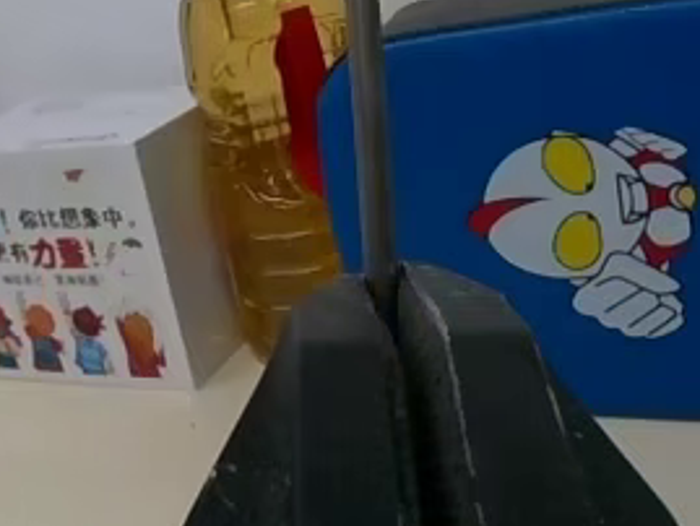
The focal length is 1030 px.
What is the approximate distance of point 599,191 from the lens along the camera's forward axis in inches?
16.88

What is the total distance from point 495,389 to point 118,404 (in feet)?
1.726

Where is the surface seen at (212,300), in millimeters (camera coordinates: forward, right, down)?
(581, -78, 21)

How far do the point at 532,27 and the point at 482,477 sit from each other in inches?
14.48

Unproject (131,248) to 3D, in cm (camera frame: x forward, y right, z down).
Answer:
(54.9, -11.8, -0.8)

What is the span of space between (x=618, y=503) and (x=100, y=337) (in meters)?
0.540

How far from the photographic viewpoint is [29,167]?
55.1 centimetres

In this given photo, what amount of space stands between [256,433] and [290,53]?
0.454 m

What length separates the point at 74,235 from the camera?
0.560 m

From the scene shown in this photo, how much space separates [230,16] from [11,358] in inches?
10.09

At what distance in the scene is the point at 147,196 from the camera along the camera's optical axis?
0.532 meters

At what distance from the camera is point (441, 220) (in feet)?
1.510

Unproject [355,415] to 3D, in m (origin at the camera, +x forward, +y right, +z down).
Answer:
(0.072, 0.000, 0.010)

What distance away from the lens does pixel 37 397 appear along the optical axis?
23.67 inches

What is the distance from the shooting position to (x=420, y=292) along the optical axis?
87 mm

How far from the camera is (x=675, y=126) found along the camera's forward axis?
0.407 metres

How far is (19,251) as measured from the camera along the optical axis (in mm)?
580

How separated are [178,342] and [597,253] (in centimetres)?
23.8

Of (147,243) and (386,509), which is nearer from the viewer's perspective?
(386,509)
